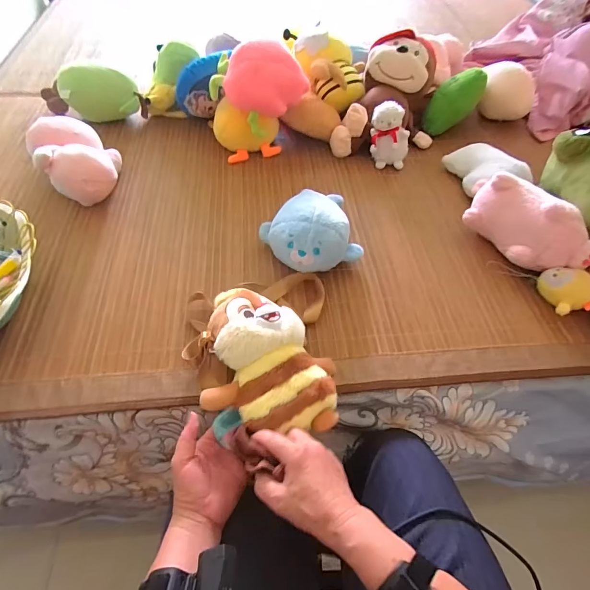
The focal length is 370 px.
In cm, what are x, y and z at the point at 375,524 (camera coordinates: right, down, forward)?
(7.8, 22.2, 36.1)

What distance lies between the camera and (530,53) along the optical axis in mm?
1054

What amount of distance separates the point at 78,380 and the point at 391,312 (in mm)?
495

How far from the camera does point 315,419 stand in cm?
46.9

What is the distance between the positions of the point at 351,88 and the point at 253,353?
2.452 ft

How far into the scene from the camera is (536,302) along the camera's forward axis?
0.656 meters

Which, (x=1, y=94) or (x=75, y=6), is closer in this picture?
(x=1, y=94)

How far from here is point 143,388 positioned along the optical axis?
53.5 cm

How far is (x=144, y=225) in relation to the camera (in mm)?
726

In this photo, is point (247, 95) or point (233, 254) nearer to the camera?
point (233, 254)

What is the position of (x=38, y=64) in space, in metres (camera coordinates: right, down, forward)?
(-0.736, -0.662, 1.071)

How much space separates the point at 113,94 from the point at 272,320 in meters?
0.736

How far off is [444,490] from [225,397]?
0.297 m

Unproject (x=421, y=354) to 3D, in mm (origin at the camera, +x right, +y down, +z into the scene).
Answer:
(198, 93, 584)

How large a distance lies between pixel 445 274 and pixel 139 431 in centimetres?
57.1

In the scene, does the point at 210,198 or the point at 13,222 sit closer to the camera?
the point at 13,222

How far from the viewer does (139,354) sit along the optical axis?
567 millimetres

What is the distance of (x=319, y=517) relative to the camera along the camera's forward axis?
359mm

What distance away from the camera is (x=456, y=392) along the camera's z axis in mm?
574

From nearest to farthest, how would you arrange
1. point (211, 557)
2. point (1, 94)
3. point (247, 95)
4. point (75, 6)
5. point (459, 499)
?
1. point (211, 557)
2. point (459, 499)
3. point (247, 95)
4. point (1, 94)
5. point (75, 6)

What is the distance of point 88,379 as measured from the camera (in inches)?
21.28

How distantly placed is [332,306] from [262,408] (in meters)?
0.236

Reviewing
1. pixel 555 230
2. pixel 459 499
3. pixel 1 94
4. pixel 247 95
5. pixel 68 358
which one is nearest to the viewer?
pixel 459 499
